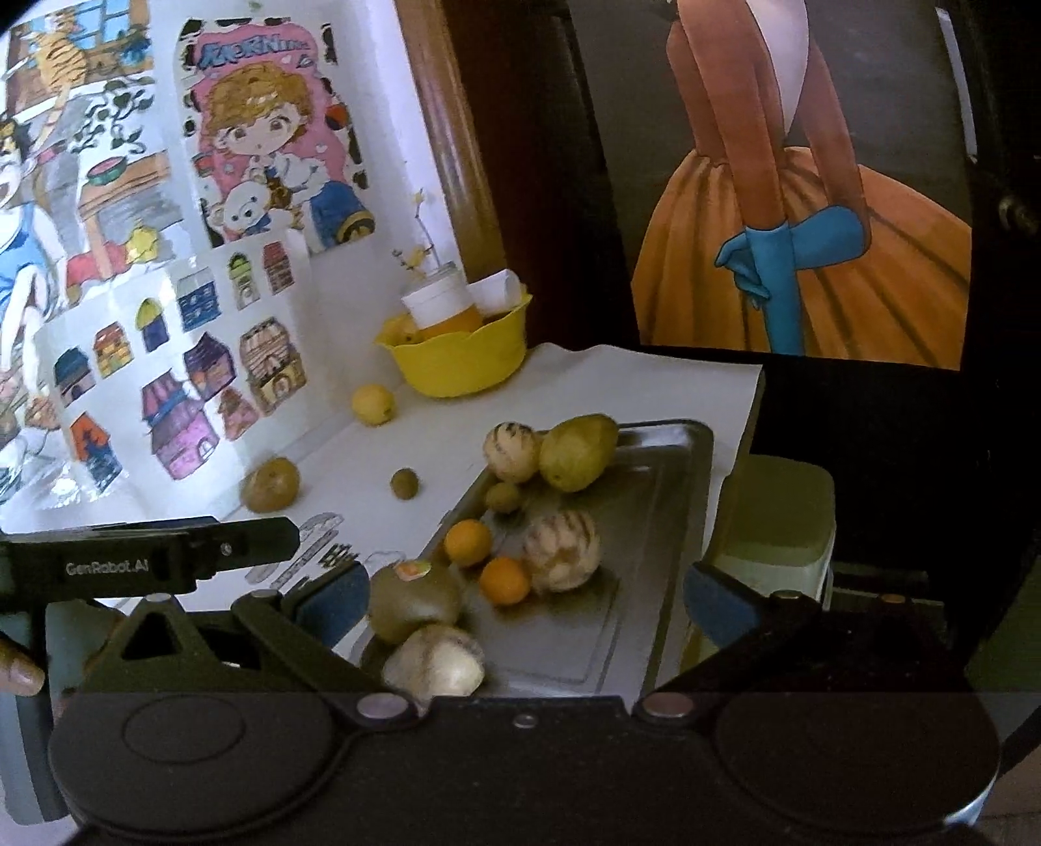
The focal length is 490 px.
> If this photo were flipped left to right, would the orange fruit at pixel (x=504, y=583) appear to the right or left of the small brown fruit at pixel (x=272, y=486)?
Left
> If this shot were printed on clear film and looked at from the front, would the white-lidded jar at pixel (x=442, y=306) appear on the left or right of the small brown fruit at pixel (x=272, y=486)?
Right
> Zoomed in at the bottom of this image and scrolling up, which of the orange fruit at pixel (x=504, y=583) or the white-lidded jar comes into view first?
The orange fruit
